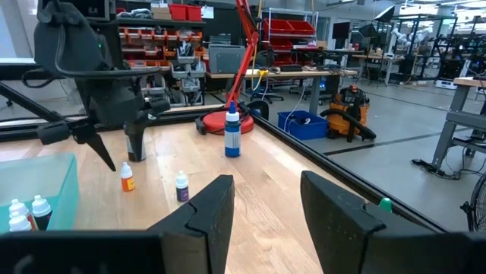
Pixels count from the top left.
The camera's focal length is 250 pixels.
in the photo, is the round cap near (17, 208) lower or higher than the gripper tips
Lower
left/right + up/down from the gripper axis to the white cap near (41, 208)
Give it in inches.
10.5 in left; 5.3 in down
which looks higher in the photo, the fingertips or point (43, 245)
The fingertips
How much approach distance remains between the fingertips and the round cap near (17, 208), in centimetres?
9.4 cm
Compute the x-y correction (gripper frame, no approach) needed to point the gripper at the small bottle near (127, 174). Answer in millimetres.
203 mm left; 142 mm down
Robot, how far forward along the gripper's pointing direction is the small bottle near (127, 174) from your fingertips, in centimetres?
25.8 cm
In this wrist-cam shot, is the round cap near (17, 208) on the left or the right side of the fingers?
Left
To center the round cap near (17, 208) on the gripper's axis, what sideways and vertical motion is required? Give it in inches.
8.7 in left; 3.4 in down
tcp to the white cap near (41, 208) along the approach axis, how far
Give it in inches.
6.3 in
